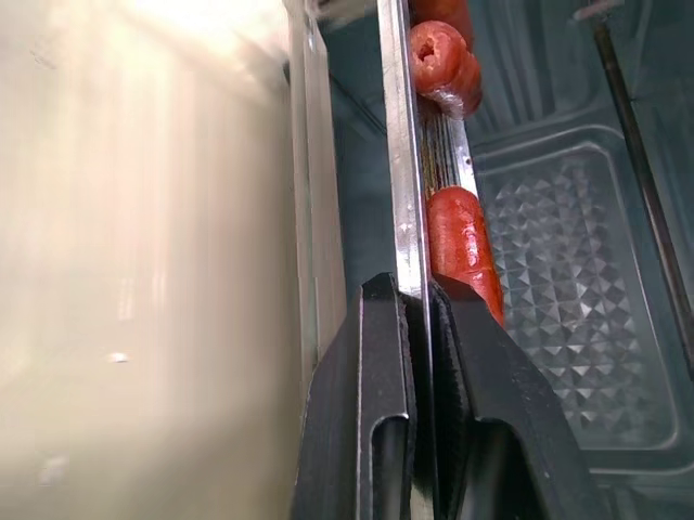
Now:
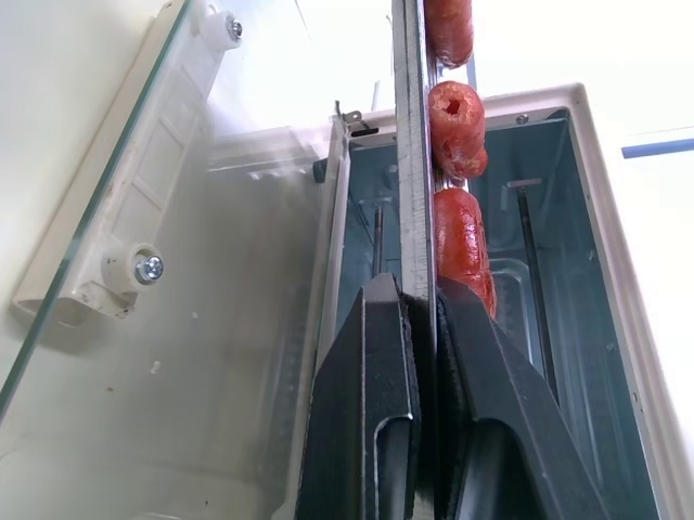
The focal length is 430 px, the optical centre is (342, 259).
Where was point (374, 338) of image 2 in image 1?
on the gripper
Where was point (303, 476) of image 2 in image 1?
on the gripper
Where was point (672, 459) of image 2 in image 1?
out of view
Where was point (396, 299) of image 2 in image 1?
on the gripper
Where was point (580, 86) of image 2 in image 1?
out of view
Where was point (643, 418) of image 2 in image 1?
out of view
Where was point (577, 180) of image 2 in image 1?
out of view
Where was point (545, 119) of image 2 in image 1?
out of view
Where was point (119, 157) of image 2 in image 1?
out of view
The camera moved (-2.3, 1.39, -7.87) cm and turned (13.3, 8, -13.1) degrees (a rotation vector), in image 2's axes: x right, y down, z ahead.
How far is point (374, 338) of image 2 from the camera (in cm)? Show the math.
Match in image 1: it moves with the camera, so can't triangulate
Depth by eye ≈ 6.7 cm
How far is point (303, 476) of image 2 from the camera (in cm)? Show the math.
Match in image 1: it moves with the camera, so can't triangulate
Depth by eye ≈ 5.4 cm
